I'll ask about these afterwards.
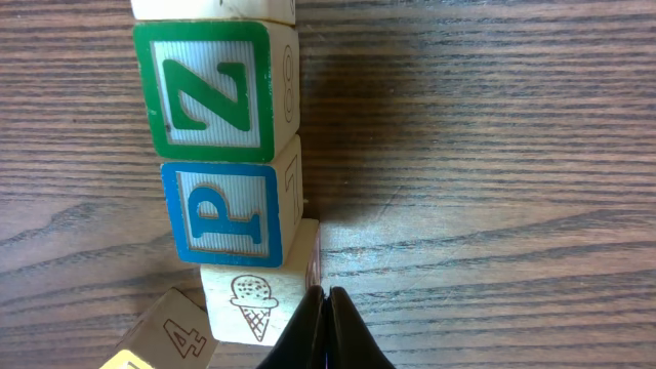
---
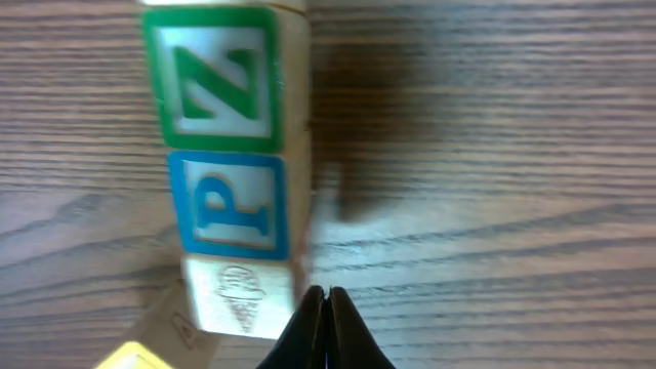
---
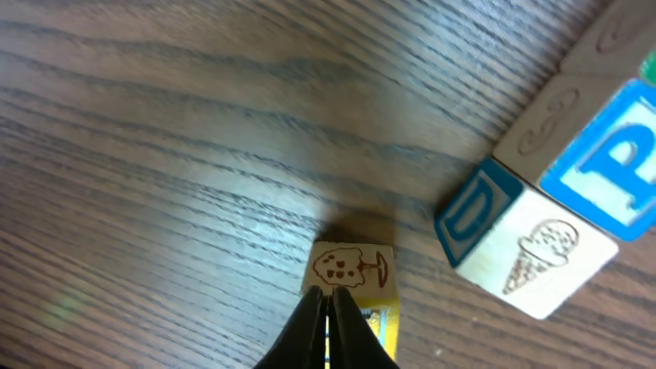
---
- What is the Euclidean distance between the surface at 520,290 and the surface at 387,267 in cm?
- 4cm.
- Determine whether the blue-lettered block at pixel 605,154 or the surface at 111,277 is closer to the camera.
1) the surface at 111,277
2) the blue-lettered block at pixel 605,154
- 2) the blue-lettered block at pixel 605,154
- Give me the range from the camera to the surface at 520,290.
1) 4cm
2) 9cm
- 2) 9cm
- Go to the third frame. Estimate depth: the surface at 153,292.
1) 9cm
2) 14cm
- 2) 14cm
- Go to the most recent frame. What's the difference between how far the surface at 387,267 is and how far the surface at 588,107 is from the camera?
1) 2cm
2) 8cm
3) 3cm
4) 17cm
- 3) 3cm
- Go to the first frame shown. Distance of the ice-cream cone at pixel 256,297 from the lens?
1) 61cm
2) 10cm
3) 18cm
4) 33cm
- 2) 10cm
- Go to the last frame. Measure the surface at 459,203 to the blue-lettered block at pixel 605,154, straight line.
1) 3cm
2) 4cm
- 2) 4cm
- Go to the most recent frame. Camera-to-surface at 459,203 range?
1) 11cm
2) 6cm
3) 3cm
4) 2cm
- 1) 11cm
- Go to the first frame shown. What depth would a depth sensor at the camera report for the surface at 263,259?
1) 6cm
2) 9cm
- 2) 9cm
